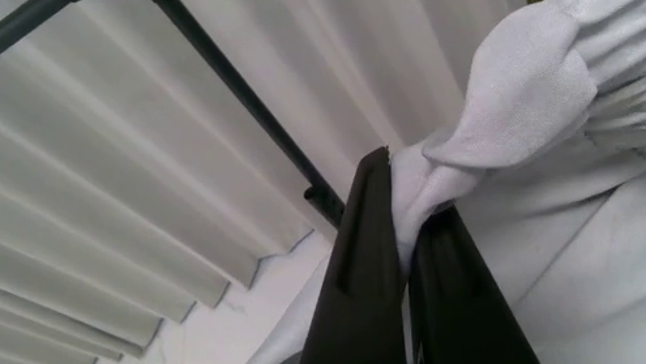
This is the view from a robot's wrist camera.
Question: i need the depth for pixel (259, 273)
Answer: 1.65 m

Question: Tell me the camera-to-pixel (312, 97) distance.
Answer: 1.23 m

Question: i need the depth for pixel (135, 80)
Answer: 1.10 m

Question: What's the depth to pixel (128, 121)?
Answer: 1.17 m

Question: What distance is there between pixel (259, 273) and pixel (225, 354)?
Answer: 0.31 m

